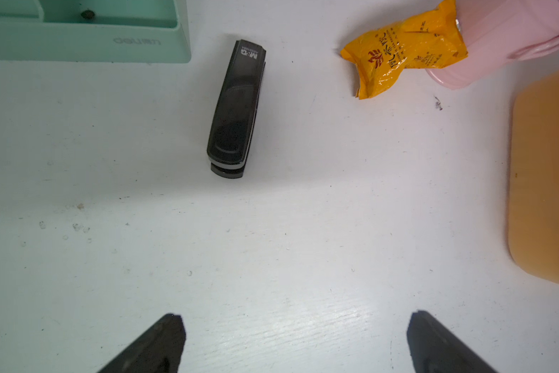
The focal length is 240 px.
On the wrist cam picture, the yellow tea bag at [404, 49] is away from where the fingers aim, vertically, by 10 centimetres up.
Relative to the gripper, the pink pen cup at [506, 29] is on the right.
The lateral move that lines the hand up with the yellow tea bag at [404, 49] is 10 centimetres to the right.
For the fingertips to be even with the yellow tea bag at [404, 49], the arm must advance 18 centimetres.
In the camera picture, the vertical way to aim at the pink pen cup at [506, 29] is up.
Along where the gripper points, the separation between its tips and the pink pen cup at [506, 29] is 17 centimetres.
